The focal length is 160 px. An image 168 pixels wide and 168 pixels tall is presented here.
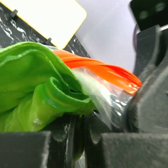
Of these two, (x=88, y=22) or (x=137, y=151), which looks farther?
(x=88, y=22)

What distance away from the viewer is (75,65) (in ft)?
0.289

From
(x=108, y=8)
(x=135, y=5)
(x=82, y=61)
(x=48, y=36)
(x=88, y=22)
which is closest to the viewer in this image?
(x=82, y=61)

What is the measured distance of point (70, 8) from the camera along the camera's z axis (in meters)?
0.630

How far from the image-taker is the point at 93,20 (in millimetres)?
786

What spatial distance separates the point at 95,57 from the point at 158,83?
757mm

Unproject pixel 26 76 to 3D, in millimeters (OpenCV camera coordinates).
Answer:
(-33, -4, 88)

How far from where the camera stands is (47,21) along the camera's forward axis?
1.932ft

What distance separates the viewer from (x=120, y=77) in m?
0.086

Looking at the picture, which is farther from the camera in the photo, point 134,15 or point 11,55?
point 134,15

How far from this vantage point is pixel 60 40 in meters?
0.608

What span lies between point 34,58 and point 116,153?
6.6 centimetres

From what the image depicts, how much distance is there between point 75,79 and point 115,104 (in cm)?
2.4

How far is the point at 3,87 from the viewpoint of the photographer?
8.8cm

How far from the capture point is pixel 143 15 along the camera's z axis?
0.171 metres

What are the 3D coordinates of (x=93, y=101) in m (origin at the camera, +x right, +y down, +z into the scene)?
(0.005, 0.009, 0.080)

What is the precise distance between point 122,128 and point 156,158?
0.124ft
